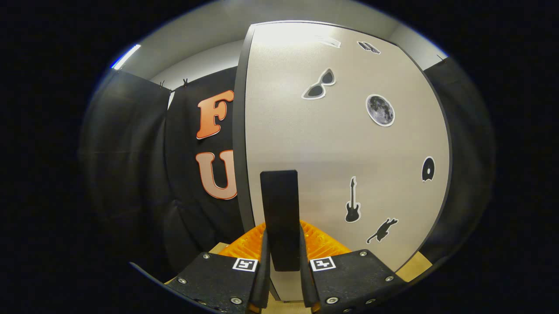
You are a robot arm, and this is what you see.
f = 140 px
**How far does the point at column 342, row 103 sit from the point at column 294, row 80? Give it in inches.**
about 2.4 inches

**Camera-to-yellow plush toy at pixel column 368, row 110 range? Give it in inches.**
I can't find the yellow plush toy in this picture.

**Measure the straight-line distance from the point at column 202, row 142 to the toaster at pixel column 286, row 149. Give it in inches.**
I don't see a toaster.

**Give the pixel coordinates of a black cloth wall.**
column 192, row 174

**So which is further, the point at column 188, row 127 or the point at column 254, row 135?**
the point at column 188, row 127

